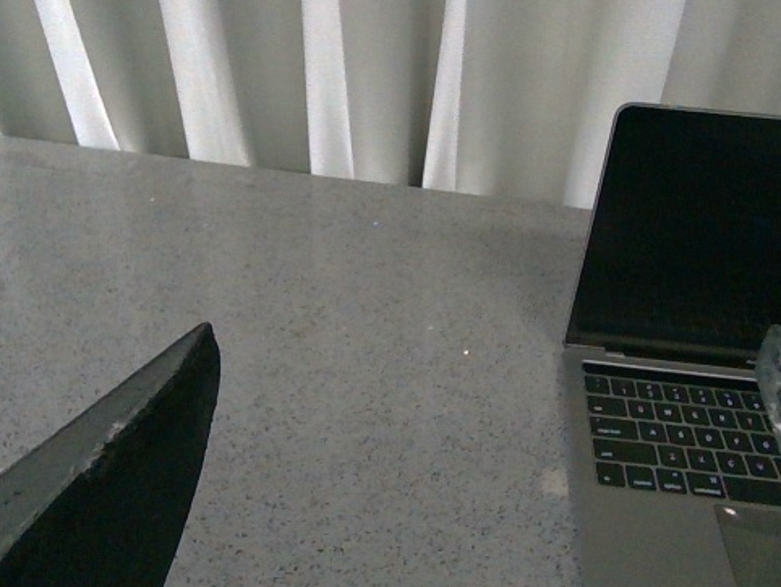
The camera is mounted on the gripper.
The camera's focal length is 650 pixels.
Distance from the fingertips to the laptop at (x=679, y=445): 383 mm.
